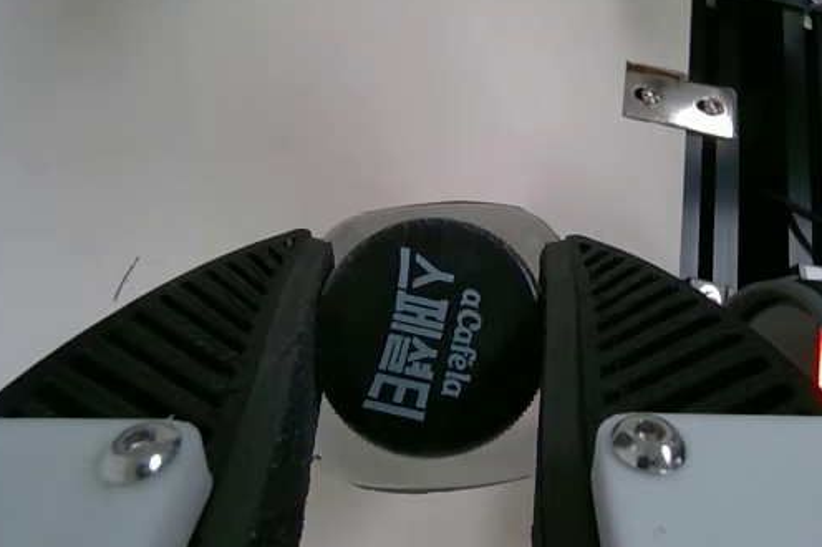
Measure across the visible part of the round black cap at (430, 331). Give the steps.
Actual span ≈ 3.8 cm
Edge pixels: (430, 219), (430, 455)
Span in the image = 455 - 219 = 236 px
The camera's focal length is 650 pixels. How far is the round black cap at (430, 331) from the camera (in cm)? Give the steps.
Distance from the camera = focal length * actual span / span in the image = 650 * 3.8 / 236 = 10.5 cm
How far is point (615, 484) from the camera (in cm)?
6.4
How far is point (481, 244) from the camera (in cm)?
11.1
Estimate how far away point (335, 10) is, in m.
0.379
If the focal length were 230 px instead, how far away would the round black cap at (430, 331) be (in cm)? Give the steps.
Distance from the camera = focal length * actual span / span in the image = 230 * 3.8 / 236 = 3.7 cm
